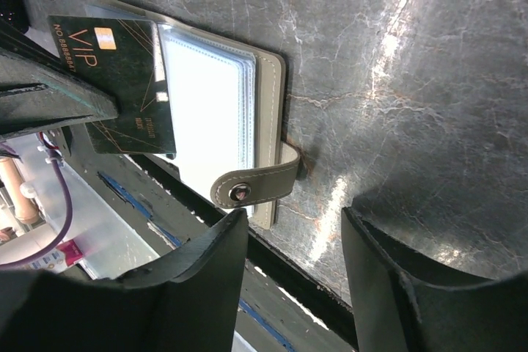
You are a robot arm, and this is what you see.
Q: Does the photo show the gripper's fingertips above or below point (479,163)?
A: below
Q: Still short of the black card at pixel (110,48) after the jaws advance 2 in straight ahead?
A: yes
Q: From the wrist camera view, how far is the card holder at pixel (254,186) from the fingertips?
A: 1.0 in
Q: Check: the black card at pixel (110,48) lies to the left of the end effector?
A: yes
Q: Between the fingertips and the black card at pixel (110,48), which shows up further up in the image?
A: the black card at pixel (110,48)
